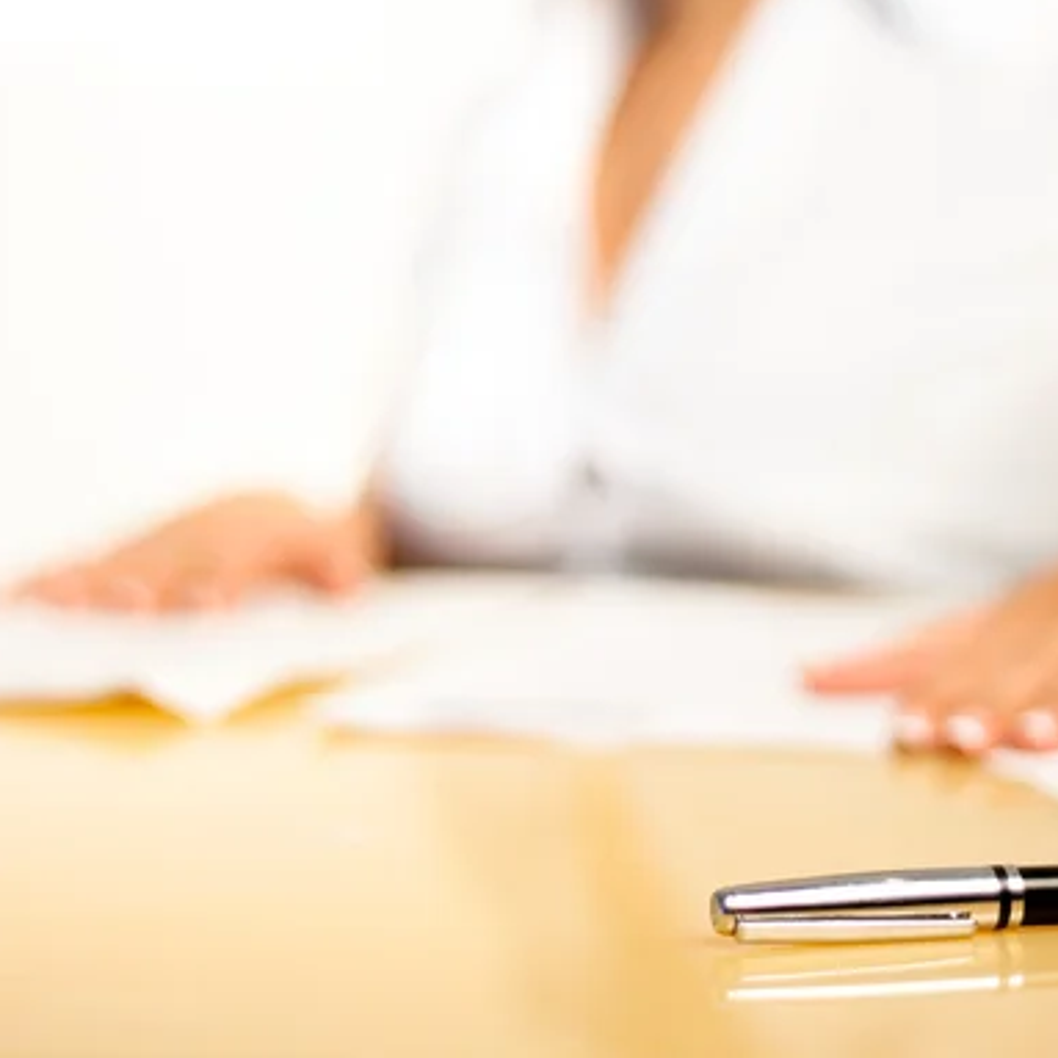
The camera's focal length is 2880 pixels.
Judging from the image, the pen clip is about 4.8 centimetres long.
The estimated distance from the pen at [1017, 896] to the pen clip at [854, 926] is 3.5 centimetres.
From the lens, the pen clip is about 57.6 centimetres away.
